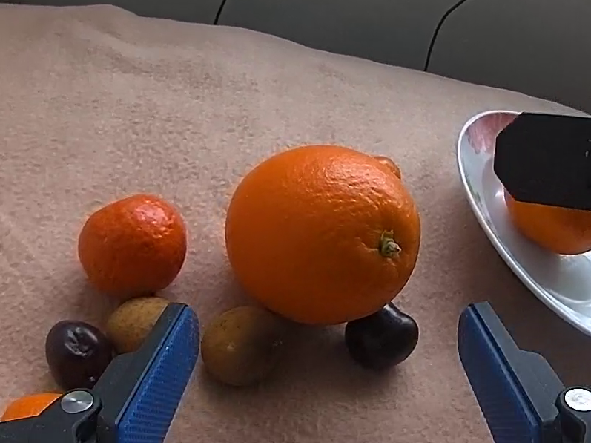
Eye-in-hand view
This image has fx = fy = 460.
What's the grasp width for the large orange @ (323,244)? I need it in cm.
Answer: roughly 6.4 centimetres
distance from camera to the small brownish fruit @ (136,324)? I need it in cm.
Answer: Somewhere near 13.3 centimetres.
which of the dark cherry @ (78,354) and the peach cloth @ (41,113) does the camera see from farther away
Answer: The peach cloth, by depth.
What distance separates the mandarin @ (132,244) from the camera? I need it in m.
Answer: Approximately 0.137 metres.
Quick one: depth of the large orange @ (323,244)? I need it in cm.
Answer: It's about 13.0 centimetres away.
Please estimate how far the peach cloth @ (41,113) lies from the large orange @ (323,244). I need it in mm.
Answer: That's roughly 169 millimetres.
